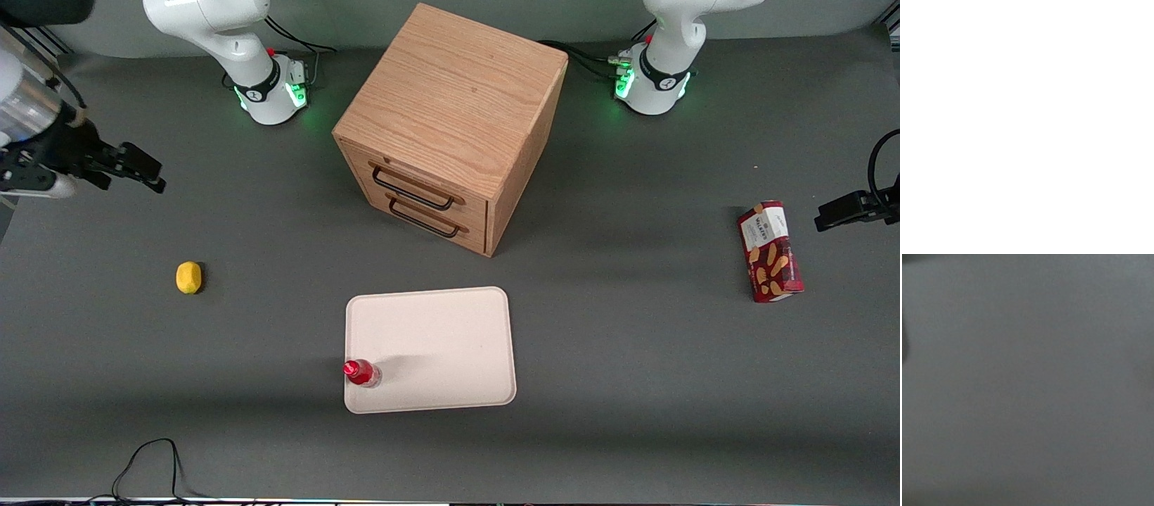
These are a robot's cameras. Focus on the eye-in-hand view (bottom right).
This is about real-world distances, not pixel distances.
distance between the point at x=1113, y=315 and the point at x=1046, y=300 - 3.7 inches.
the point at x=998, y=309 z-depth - 22.5 inches.
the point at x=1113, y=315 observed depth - 22.0 inches.
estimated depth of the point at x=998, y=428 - 23.1 inches.
